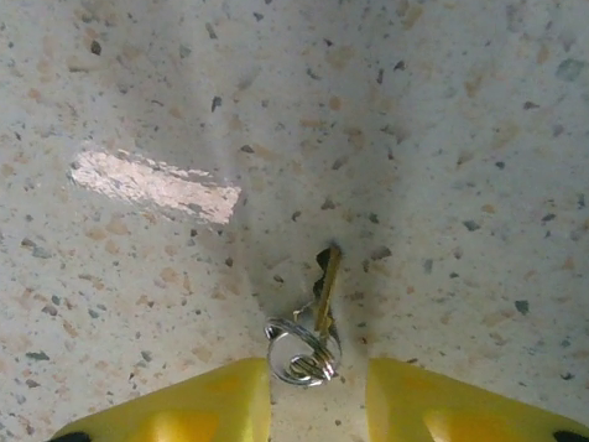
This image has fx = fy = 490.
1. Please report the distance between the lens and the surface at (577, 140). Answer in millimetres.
70 millimetres, roughly.
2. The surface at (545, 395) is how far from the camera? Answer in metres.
It's about 0.09 metres away.
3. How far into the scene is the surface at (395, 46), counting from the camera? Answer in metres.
I'd estimate 0.07 metres.
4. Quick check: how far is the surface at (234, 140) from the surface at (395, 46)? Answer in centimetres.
Somewhere around 3 centimetres.
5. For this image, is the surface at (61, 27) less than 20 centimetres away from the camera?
yes
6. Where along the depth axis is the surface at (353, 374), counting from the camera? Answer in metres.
0.10 metres, roughly.
